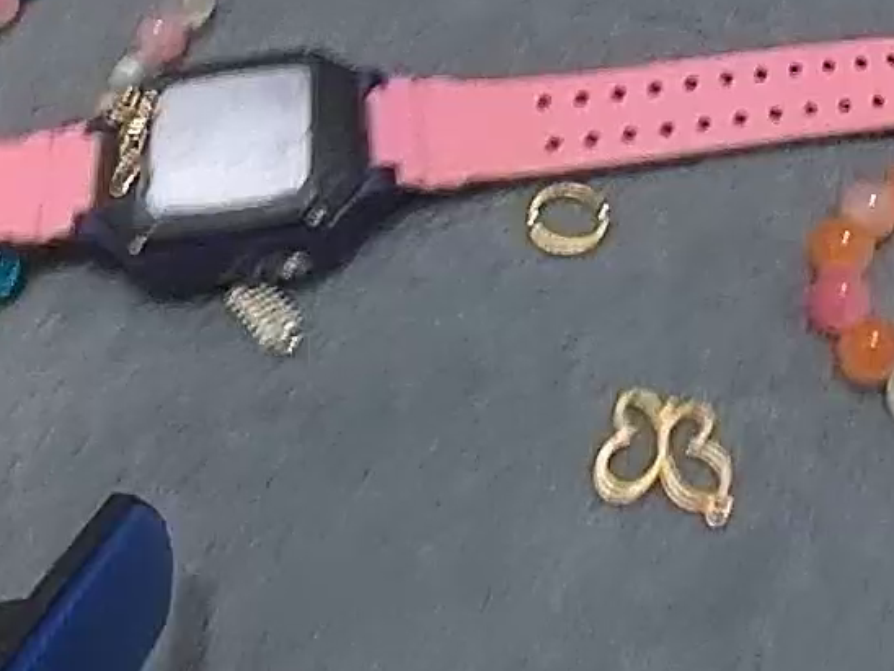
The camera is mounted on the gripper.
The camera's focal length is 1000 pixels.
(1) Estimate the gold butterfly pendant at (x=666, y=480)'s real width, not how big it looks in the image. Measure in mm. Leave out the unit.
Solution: 20
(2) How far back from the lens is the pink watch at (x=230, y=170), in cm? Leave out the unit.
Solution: 15.4
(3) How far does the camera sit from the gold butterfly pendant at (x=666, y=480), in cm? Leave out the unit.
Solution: 13.9
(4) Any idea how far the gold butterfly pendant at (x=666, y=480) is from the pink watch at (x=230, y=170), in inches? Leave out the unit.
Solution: 3.3
